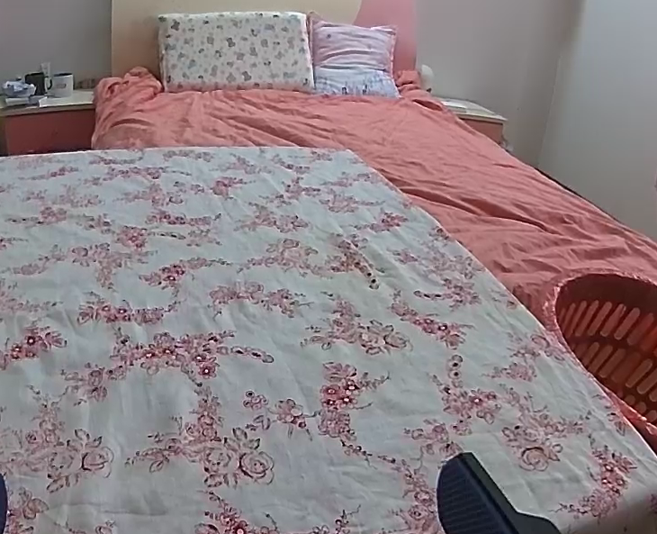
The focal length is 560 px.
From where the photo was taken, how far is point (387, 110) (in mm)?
2300

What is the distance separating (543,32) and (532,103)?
0.47 meters

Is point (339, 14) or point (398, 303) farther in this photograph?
point (339, 14)

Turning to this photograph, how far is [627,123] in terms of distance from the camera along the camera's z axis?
2783 mm

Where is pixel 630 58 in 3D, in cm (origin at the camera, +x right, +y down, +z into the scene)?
(177.4, -119.8, 268.9)

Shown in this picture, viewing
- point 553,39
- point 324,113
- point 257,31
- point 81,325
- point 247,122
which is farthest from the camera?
point 553,39

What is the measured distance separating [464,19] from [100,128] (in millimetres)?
2129

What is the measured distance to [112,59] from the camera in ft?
7.44

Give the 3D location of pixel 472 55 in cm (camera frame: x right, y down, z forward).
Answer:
(87.9, -122.8, 301.9)

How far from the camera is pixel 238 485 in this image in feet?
0.79

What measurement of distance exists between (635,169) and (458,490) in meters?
3.23

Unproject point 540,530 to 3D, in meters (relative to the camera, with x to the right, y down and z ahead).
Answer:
(0.040, 0.045, 0.086)

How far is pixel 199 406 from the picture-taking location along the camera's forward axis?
0.920ft

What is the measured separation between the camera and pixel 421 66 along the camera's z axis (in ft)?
9.63

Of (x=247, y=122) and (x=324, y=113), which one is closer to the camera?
(x=247, y=122)

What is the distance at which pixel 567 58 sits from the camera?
315.6 centimetres

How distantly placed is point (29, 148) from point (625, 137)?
3.07m

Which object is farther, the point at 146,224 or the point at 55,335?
the point at 146,224

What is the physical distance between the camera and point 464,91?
10.192 feet

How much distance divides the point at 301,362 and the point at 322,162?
403mm

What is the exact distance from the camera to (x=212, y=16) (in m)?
2.26

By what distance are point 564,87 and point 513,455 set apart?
11.483 feet

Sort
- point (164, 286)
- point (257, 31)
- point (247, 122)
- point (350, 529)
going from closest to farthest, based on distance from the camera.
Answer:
point (350, 529) → point (164, 286) → point (247, 122) → point (257, 31)
